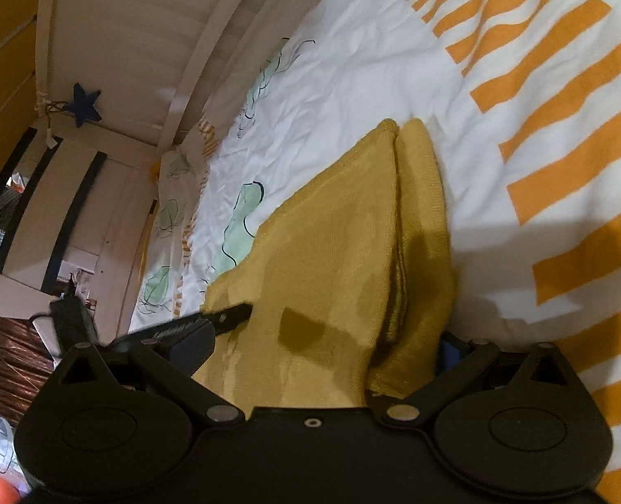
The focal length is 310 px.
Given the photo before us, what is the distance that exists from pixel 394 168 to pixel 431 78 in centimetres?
6.8

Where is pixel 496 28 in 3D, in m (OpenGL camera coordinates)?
(0.102, 0.123, -0.110)

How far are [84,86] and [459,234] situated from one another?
1.60 metres

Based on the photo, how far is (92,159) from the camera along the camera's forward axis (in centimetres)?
115.3

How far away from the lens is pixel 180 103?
1.09m

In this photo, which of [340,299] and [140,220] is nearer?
[340,299]

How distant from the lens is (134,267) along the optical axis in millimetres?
1157

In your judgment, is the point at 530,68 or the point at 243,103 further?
the point at 243,103

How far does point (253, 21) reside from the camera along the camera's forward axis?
0.81 m

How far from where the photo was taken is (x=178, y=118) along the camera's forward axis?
1165 millimetres

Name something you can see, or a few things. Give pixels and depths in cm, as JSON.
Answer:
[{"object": "blue star", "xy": [84, 104], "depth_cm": 103.5}]

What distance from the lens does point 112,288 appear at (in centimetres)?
108.1

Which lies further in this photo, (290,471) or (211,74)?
(211,74)

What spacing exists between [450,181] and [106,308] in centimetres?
130.6

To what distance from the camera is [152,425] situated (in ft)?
0.16

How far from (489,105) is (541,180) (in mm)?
52

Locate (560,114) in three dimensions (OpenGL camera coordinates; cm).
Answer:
(9.7, 5.4, -8.0)

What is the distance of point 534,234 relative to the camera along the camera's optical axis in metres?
0.09
